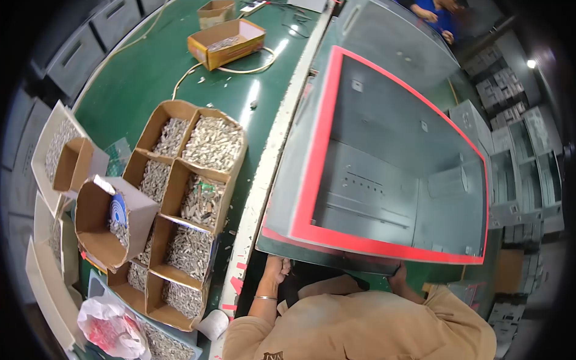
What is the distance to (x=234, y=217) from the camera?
0.458m

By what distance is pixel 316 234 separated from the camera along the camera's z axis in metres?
0.180

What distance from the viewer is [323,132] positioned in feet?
0.669

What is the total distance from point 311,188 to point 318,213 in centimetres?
33.3

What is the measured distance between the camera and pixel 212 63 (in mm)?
489

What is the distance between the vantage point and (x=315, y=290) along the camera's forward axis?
0.370 metres

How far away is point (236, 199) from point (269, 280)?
22.2cm

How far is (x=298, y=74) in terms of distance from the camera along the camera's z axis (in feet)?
1.869

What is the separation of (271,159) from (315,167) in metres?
0.313

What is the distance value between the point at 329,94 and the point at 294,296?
1.434ft

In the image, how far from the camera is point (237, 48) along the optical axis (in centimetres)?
48.6

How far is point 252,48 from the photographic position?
52.9cm

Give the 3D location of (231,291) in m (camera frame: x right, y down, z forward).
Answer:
(-0.146, 0.285, 0.405)

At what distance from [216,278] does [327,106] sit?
0.461 m

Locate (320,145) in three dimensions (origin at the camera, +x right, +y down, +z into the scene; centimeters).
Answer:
(3.5, -3.7, 19.9)

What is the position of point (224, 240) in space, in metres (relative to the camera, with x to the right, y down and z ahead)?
(-0.163, 0.154, 0.444)

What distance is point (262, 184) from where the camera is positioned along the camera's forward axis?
1.569 ft
